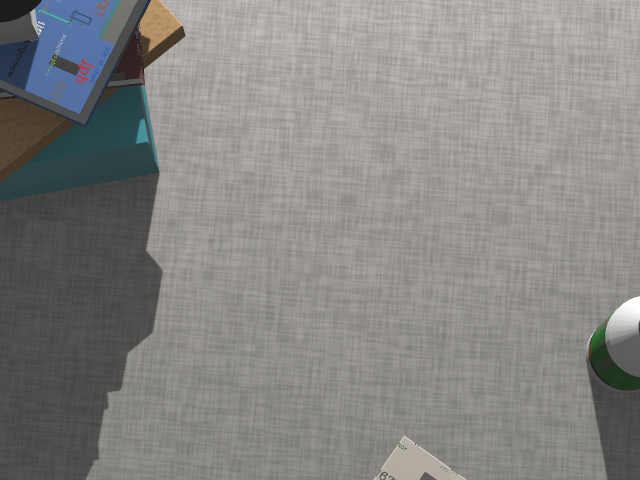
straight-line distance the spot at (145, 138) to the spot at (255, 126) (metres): 0.13
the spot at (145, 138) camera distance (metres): 1.22
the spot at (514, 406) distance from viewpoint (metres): 1.27
